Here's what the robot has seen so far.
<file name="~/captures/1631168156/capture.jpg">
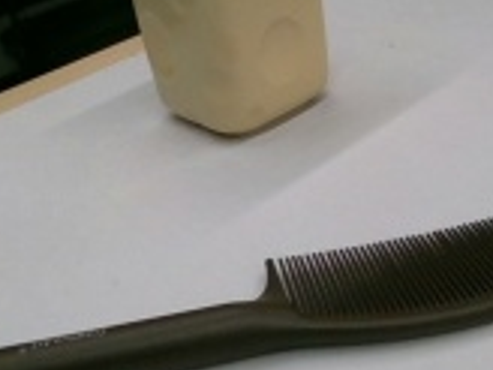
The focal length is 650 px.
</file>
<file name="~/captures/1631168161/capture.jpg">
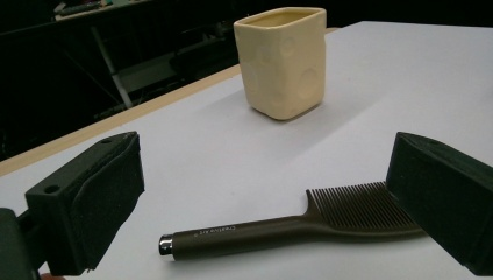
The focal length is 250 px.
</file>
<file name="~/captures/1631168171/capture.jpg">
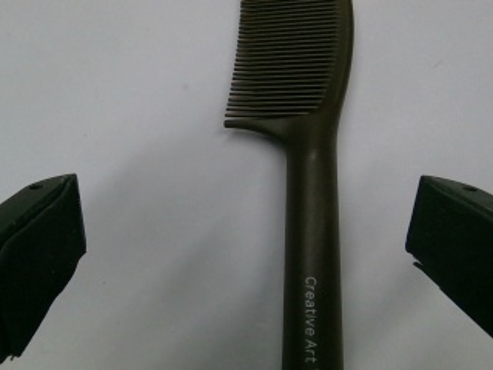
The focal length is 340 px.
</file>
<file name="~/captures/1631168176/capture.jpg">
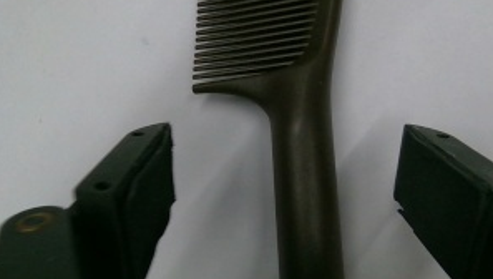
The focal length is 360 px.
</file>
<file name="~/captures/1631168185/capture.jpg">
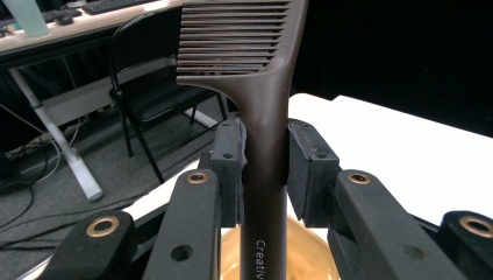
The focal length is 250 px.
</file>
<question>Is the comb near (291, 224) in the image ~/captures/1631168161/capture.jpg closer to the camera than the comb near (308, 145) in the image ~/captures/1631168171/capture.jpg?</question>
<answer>Nope.</answer>
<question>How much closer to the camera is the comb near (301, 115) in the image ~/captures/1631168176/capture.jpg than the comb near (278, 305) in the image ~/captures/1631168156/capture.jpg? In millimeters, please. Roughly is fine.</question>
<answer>116</answer>
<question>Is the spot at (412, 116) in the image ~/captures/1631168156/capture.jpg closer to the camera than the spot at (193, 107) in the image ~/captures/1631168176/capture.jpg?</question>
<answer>Nope.</answer>
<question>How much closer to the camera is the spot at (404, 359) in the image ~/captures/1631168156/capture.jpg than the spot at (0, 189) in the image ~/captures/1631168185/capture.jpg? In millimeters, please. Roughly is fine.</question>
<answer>1061</answer>
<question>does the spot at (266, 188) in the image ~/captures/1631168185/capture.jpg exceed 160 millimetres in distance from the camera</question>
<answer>Nope.</answer>
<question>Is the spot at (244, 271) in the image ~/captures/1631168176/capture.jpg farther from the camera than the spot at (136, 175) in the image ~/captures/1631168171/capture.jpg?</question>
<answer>Nope.</answer>
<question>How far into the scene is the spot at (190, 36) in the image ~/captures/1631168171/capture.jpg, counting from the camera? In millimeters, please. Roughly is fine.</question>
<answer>160</answer>
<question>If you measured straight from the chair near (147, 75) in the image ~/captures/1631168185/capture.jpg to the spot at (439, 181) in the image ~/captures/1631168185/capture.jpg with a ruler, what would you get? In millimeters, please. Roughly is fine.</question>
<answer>1211</answer>
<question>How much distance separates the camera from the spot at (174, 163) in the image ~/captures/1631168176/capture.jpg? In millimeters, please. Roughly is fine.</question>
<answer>126</answer>
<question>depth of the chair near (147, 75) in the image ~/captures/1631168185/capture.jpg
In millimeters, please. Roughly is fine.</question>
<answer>1222</answer>
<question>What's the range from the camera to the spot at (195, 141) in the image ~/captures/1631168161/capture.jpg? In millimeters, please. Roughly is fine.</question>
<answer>299</answer>
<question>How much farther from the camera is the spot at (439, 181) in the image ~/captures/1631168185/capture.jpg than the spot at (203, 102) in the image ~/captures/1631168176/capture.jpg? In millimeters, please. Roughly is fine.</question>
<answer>206</answer>
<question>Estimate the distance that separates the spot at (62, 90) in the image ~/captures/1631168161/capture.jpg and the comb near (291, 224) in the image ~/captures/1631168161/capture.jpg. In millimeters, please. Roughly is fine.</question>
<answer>1710</answer>
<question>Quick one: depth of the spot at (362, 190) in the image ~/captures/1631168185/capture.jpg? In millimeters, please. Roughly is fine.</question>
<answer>67</answer>
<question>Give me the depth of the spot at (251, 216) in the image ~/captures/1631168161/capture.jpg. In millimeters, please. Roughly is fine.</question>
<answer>201</answer>
